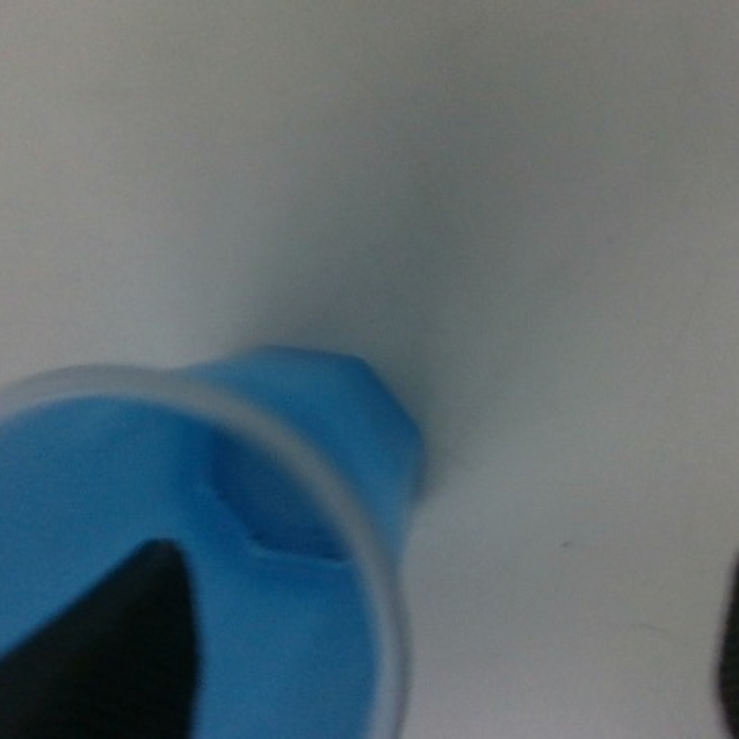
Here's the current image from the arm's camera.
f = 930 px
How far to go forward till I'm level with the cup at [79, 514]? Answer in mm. 39
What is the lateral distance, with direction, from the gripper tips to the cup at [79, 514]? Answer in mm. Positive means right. -61
